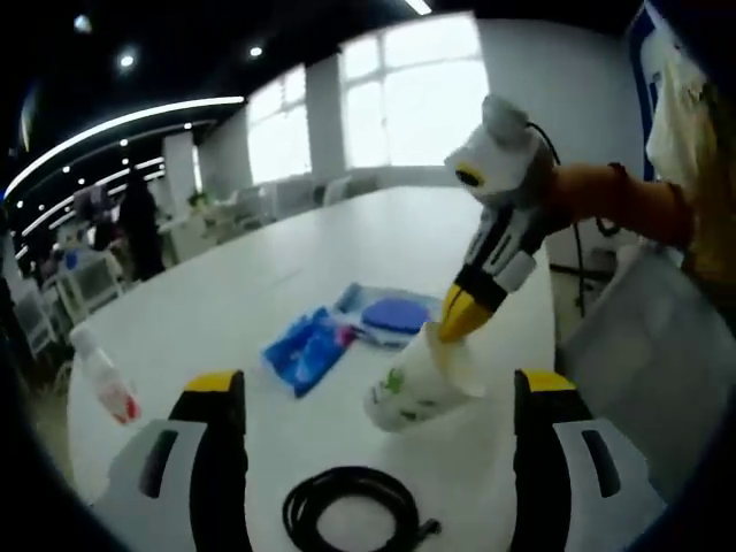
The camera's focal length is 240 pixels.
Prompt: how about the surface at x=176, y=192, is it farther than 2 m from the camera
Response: yes

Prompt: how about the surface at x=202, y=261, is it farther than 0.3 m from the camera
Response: yes

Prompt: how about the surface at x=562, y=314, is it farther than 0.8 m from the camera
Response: yes

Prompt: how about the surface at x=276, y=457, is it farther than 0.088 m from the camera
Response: yes

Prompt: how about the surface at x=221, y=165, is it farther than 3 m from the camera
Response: yes

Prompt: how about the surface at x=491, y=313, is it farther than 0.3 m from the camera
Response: no

